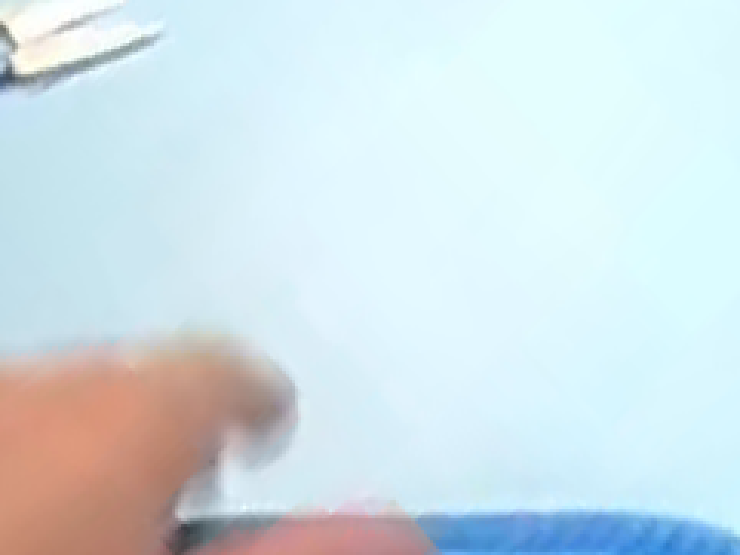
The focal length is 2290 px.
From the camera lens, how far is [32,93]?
1.797 ft

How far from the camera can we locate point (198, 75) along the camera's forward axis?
56.5 centimetres

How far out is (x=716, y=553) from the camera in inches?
15.89

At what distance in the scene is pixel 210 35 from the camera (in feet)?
1.878

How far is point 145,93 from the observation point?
0.557 meters

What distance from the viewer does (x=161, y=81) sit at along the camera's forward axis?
560mm
